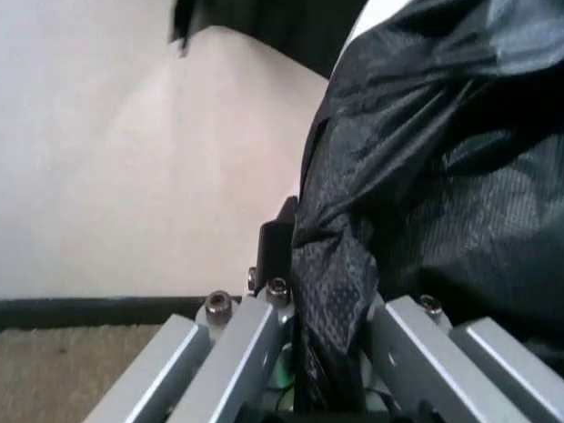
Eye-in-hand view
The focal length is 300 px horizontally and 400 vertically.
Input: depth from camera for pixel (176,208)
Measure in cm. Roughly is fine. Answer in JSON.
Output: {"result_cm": 41}
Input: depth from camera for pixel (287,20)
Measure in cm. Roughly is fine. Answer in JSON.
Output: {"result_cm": 32}
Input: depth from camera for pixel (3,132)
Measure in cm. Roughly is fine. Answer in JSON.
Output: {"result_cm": 29}
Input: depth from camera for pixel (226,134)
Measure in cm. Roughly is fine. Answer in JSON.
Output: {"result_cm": 37}
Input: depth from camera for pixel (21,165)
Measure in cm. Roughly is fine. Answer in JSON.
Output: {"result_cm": 31}
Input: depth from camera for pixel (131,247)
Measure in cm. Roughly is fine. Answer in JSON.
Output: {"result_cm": 42}
